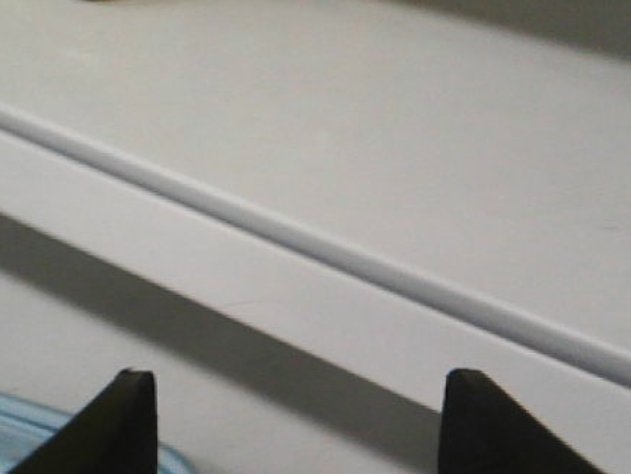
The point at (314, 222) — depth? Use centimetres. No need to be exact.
~23 centimetres
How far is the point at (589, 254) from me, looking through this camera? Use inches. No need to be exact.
~9 inches
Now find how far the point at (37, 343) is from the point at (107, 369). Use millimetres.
~63 millimetres
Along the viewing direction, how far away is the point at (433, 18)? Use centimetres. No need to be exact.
~36 centimetres
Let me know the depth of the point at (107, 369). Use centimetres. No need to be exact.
~54 centimetres
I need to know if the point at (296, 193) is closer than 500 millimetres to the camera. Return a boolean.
true
